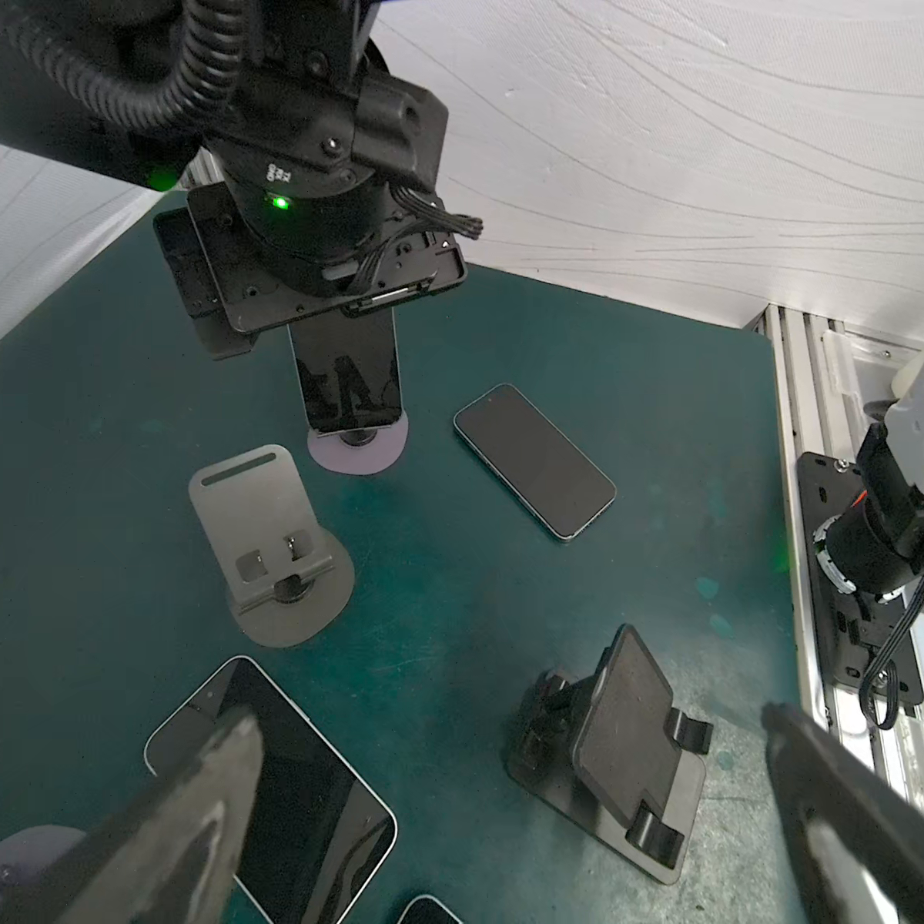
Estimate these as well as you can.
I'd like the distance from the camera to the phone at (507, 431). [cm]
46.5

What's the span of the phone at (507, 431) along its longest direction? [cm]
14.7

What distance is the grey round-foot metal stand at (276, 624) from the camera at? [cm]
35.6

What distance is the black stand at (605, 748) from the camera at? [cm]
24.0

